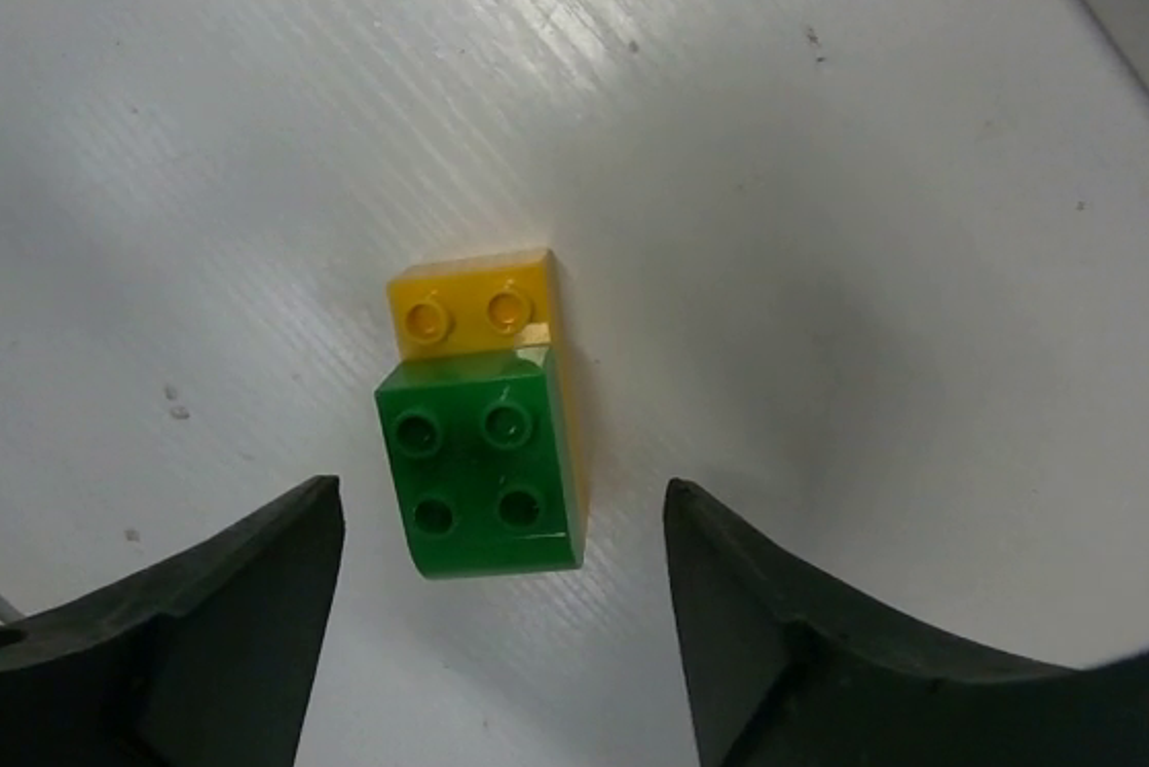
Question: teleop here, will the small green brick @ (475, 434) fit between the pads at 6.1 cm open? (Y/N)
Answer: Y.

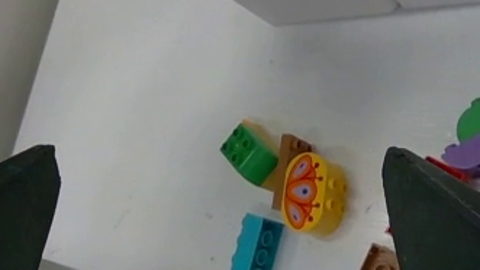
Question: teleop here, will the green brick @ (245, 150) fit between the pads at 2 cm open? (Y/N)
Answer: N.

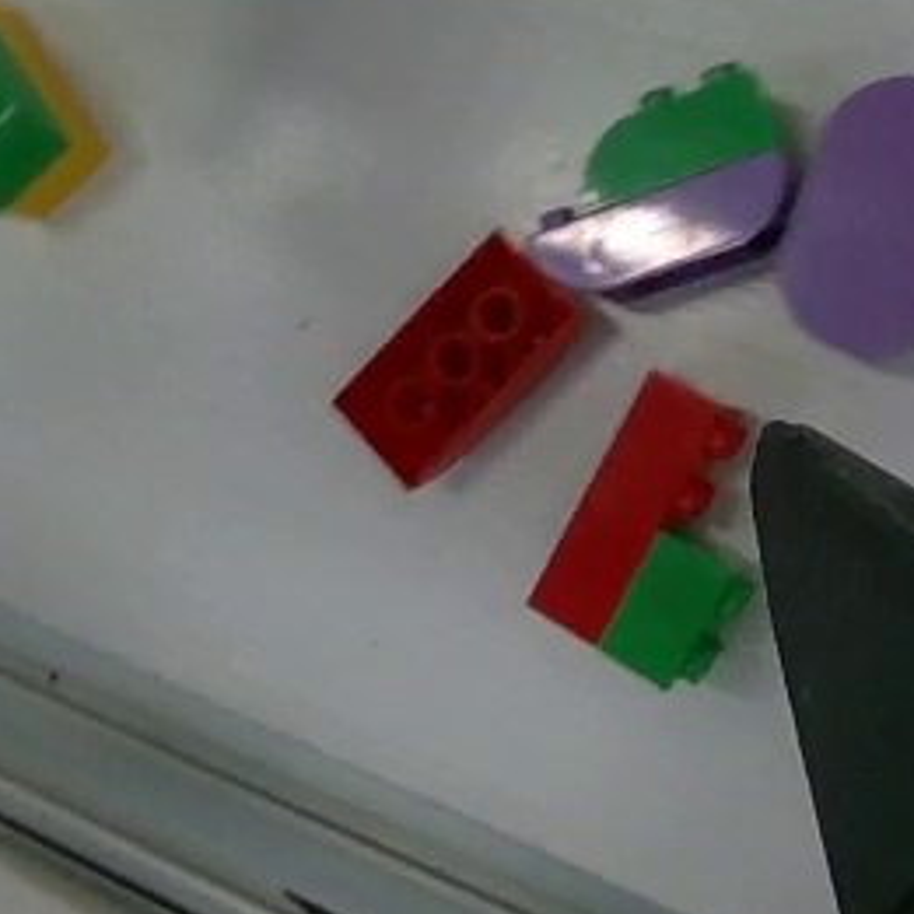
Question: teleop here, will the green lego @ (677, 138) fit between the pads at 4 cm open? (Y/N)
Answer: Y.

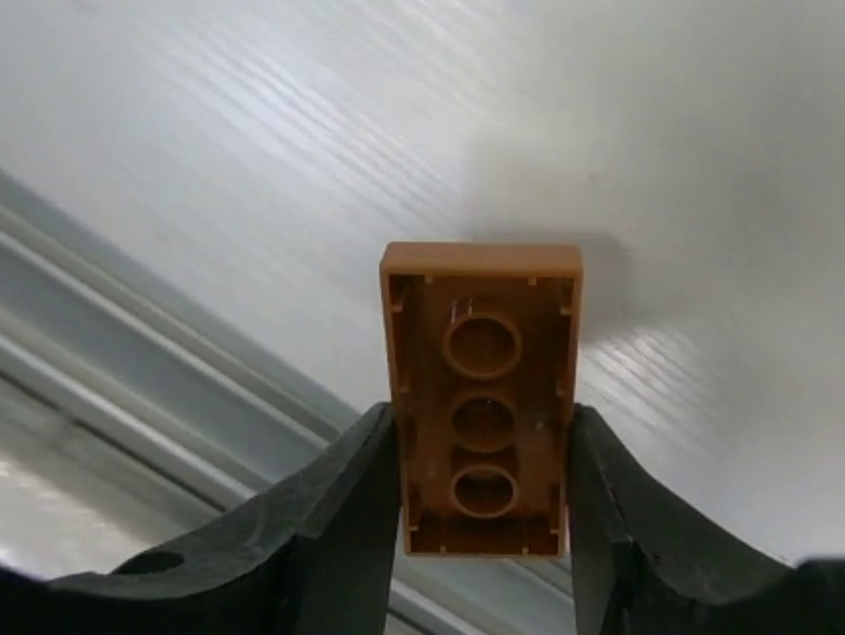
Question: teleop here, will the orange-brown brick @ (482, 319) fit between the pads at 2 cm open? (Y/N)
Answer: N.

